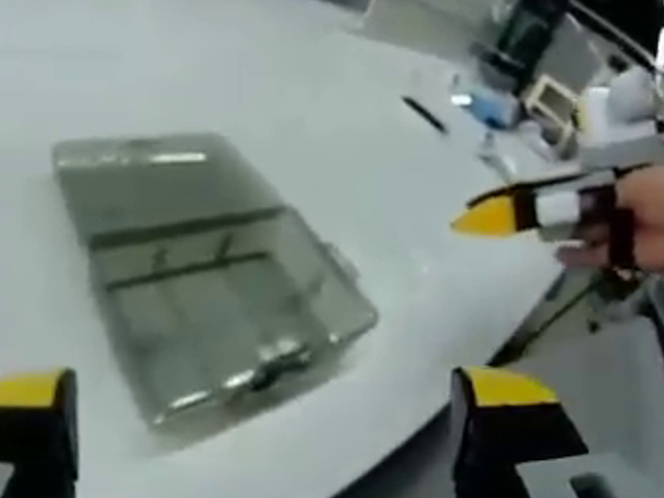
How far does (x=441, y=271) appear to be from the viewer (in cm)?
44.8

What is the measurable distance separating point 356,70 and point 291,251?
62.8 centimetres

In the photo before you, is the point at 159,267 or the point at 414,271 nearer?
the point at 159,267

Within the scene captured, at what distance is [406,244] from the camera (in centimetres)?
45.2

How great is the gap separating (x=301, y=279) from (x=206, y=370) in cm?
11.1

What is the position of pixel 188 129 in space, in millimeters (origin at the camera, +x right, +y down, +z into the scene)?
(-152, -127, 419)

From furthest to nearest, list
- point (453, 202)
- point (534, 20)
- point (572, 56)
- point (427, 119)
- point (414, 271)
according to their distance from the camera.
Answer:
point (572, 56), point (534, 20), point (427, 119), point (453, 202), point (414, 271)

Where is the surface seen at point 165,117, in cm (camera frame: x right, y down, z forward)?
(-18.0, -14.1, 41.4)

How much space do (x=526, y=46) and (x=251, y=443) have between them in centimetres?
220.5

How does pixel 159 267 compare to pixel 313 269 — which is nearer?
pixel 159 267

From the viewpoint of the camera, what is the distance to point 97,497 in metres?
0.166

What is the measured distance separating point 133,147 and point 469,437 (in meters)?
0.334

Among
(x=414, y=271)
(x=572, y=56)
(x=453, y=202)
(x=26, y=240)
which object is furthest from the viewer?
(x=572, y=56)

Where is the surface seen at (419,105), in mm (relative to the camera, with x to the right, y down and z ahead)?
(185, -282, 806)

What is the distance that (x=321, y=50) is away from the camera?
0.837 metres

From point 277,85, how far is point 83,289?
1.504ft

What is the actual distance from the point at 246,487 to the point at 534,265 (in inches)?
19.98

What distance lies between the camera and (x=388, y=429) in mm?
283

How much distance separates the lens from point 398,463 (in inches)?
10.93

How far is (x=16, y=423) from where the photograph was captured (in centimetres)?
6.6

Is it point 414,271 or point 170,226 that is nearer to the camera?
point 170,226

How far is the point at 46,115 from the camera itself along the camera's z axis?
0.328 m

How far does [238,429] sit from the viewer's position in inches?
9.22
